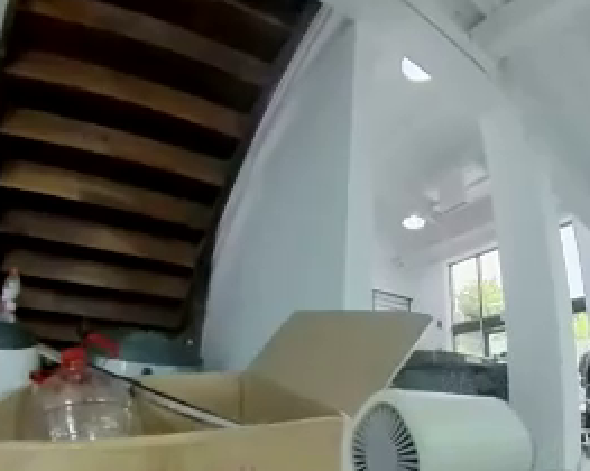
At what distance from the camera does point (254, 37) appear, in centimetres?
about 161.4 centimetres
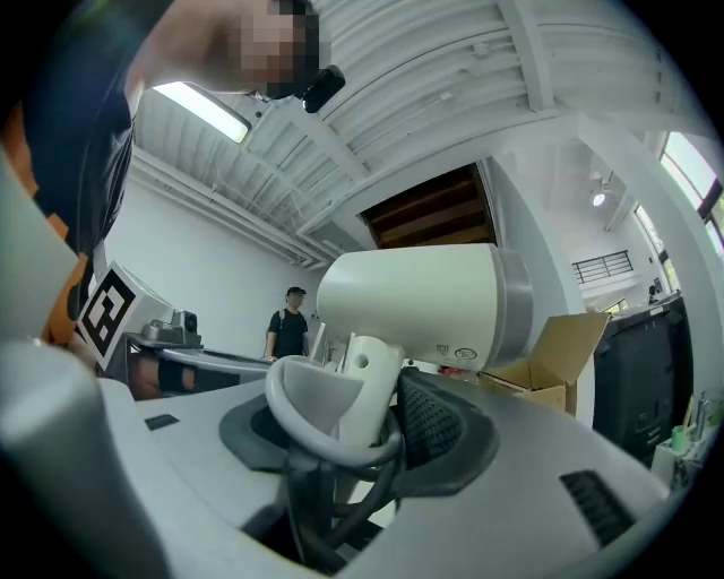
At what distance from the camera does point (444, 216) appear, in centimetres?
about 161.2 centimetres
